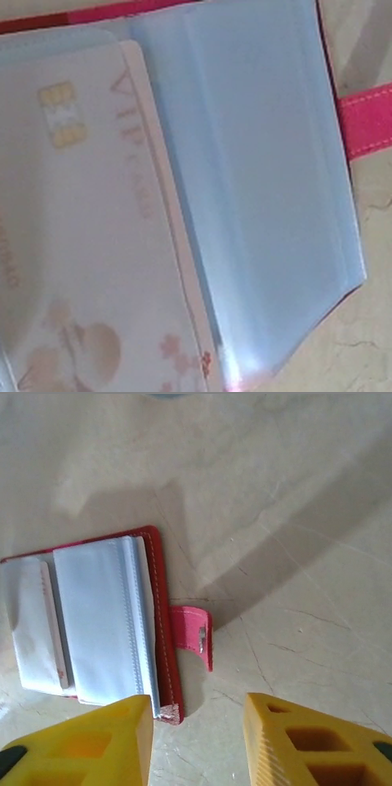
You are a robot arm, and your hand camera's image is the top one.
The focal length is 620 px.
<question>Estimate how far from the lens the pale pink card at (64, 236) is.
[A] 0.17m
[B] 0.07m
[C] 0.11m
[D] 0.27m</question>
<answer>C</answer>
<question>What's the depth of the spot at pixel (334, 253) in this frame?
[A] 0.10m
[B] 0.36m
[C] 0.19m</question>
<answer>C</answer>
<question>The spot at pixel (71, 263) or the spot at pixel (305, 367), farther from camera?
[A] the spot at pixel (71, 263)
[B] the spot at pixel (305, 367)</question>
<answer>B</answer>
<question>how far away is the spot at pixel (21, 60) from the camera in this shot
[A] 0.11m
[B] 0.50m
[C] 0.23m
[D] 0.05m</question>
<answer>A</answer>
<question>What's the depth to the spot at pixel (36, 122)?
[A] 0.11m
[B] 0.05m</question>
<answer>A</answer>
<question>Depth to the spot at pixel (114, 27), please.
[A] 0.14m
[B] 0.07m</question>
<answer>A</answer>
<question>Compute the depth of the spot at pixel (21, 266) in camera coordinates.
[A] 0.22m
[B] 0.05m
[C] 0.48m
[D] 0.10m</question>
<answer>D</answer>
